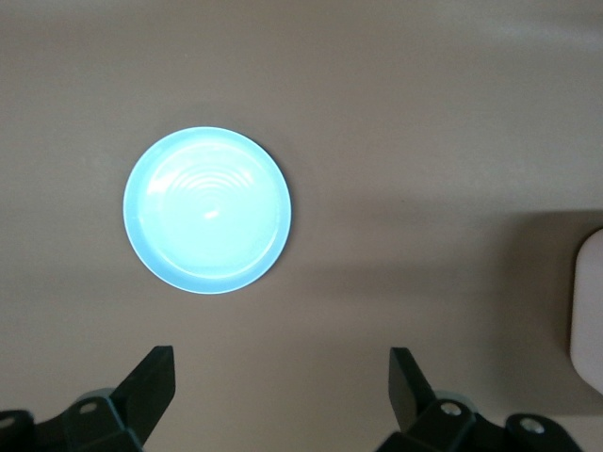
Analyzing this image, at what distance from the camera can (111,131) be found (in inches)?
16.20

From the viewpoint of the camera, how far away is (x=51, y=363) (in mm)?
438

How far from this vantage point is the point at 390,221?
427 millimetres

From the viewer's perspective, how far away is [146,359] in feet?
0.45

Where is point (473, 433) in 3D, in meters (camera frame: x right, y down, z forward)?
(0.045, 0.055, 0.097)

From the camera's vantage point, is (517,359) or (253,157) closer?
(253,157)

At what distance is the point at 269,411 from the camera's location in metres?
0.45

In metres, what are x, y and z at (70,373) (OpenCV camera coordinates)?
(-0.285, 0.175, 0.440)

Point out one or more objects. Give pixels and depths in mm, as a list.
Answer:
- handle [589,301]: 399 mm
- blue plate [207,210]: 417 mm

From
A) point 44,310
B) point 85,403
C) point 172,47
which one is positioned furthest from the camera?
point 44,310

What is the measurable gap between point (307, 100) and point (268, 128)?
54mm

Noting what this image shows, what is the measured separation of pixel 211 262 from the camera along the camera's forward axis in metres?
0.42

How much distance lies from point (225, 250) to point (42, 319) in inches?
9.33

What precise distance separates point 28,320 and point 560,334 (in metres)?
0.64

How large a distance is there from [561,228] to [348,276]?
259mm

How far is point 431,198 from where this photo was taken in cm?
42.4

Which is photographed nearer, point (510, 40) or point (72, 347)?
point (510, 40)

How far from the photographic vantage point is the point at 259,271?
1.368 ft
